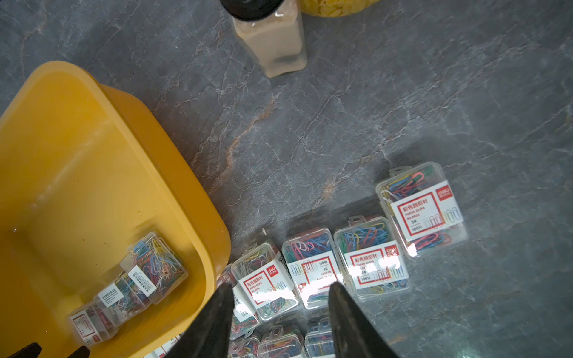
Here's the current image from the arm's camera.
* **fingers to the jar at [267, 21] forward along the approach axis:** 7.8 centimetres
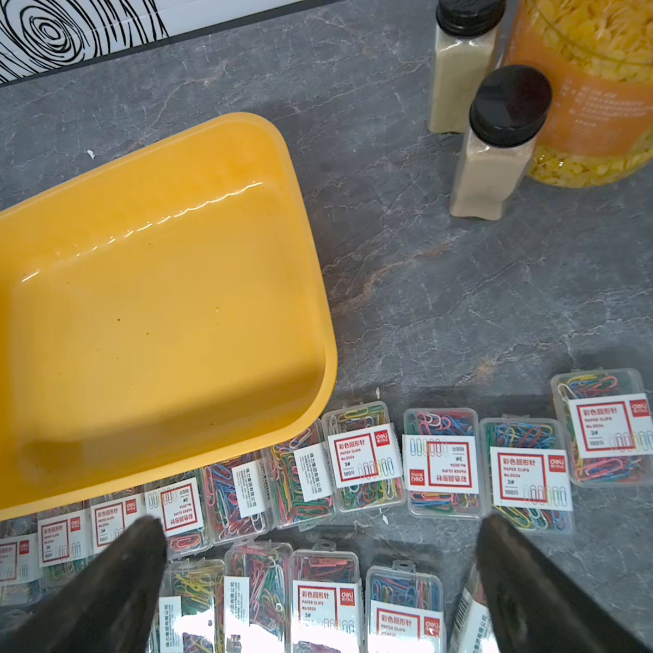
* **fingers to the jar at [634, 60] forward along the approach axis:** 16.6 centimetres
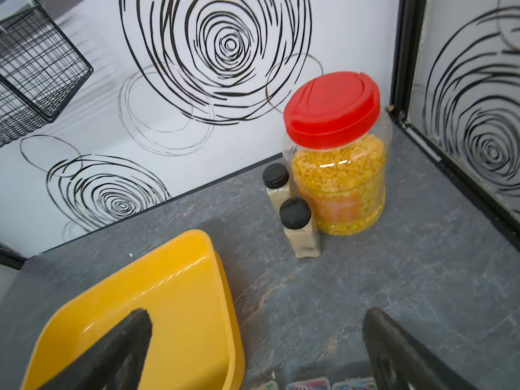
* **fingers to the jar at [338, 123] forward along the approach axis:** 17.0 centimetres
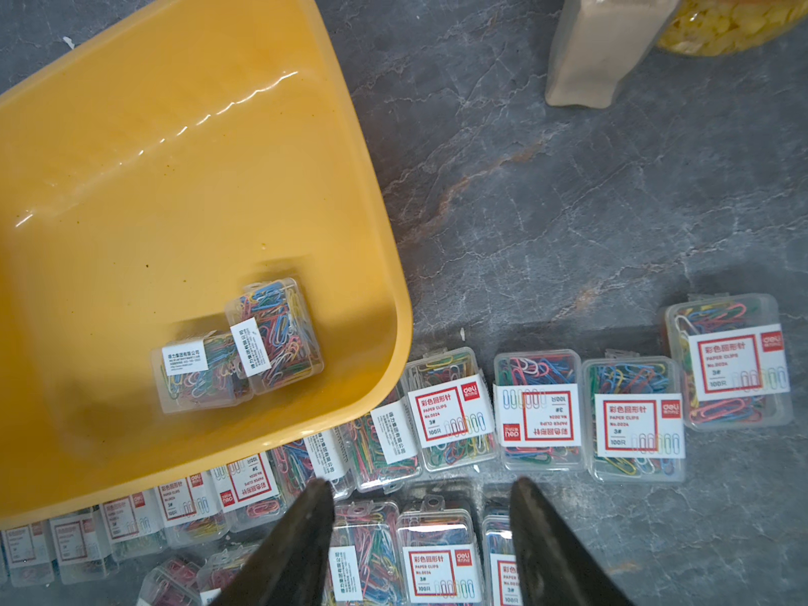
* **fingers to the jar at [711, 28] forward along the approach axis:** 16.4 centimetres
